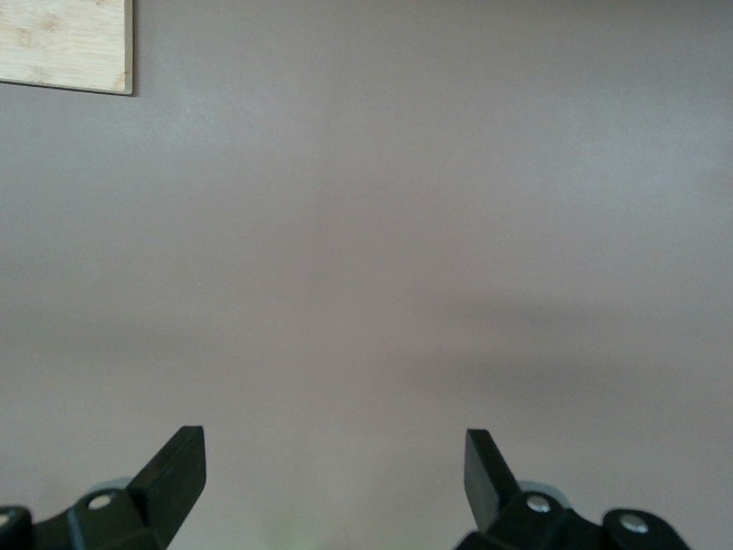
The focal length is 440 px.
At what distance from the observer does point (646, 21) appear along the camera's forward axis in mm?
509

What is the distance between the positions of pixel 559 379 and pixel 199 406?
0.489 meters

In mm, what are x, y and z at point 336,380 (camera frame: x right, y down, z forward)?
(-45, 140, 596)

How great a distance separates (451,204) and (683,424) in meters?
0.450

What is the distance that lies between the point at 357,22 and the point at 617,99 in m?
0.322

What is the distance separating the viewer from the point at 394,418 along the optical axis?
0.607m

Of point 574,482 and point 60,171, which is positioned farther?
point 574,482

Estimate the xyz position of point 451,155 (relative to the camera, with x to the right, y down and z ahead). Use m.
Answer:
(0.100, -0.148, 0.539)

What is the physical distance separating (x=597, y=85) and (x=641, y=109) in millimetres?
63

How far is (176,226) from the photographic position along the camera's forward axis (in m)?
0.554

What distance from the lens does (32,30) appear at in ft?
1.618

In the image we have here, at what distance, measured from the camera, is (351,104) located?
52.7 centimetres

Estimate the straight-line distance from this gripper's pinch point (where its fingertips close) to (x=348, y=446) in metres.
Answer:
0.484

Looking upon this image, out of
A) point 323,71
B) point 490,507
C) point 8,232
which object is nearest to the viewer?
point 490,507

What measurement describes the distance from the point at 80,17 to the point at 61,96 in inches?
3.64

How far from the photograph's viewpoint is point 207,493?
628 mm

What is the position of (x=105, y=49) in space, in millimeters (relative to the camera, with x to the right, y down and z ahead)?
(-299, -257, 498)

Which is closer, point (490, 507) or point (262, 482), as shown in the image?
point (490, 507)

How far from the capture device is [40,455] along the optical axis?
0.614 metres

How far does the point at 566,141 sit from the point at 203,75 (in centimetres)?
44.2

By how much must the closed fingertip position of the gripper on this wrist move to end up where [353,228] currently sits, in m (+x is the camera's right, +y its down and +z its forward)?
(-0.009, -0.120, 0.392)

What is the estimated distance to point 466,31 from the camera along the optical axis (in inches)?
20.12

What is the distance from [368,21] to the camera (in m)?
0.508

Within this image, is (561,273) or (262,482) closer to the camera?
(561,273)

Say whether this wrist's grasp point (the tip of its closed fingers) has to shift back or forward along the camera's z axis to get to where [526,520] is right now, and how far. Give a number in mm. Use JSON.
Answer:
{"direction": "back", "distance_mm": 66}

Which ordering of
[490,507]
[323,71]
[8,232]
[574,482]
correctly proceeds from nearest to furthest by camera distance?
1. [490,507]
2. [323,71]
3. [8,232]
4. [574,482]

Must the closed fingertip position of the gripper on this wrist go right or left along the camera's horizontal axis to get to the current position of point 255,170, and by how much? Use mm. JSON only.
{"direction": "left", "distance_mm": 128}
